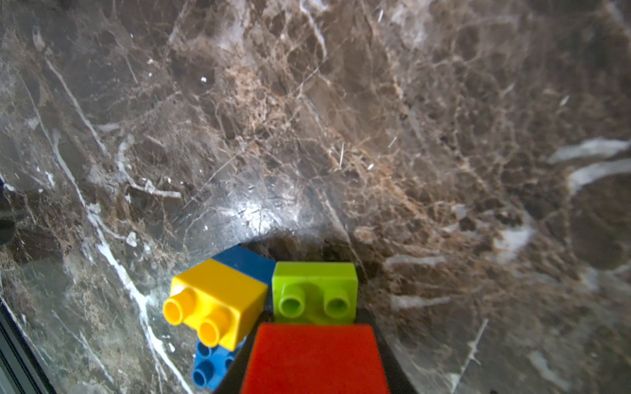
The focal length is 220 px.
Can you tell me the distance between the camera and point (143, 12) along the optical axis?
0.125 m

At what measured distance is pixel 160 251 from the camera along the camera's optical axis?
0.140 m

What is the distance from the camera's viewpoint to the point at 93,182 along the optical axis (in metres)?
0.154

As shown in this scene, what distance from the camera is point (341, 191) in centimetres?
10.0

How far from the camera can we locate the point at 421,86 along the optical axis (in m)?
0.086

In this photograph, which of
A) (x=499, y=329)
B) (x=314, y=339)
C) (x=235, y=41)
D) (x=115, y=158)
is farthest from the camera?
(x=115, y=158)

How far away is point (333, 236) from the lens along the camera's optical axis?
0.104 metres

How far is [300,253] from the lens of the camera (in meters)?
0.110

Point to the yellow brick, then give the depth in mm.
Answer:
[218,300], 81 mm

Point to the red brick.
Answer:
(314,358)

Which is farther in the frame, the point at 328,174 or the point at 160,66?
the point at 160,66

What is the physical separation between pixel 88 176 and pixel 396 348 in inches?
8.58

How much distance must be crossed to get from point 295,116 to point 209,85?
5.2 centimetres

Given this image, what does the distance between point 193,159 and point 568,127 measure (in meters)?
0.161

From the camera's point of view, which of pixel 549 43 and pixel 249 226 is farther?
pixel 249 226

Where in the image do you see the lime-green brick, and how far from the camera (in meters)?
(315, 284), 0.081 meters

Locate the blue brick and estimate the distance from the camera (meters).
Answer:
(209, 369), 0.099 meters

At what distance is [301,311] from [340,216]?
0.135 ft

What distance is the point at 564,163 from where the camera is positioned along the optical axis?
0.075 metres

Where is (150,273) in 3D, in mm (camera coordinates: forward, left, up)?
(146, 108, -47)

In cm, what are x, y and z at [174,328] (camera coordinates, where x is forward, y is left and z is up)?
(14.4, 9.2, -8.0)
